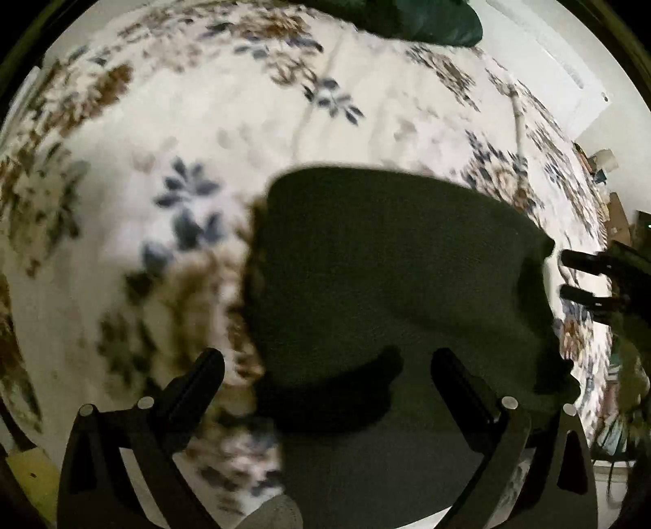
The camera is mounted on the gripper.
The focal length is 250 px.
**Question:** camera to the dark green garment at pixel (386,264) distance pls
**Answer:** 158 millimeters

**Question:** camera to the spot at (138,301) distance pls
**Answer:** 124 millimeters

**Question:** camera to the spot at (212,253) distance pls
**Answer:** 145 millimeters

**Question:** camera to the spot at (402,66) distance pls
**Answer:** 276 millimeters

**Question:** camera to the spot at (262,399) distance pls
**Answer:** 131 millimeters

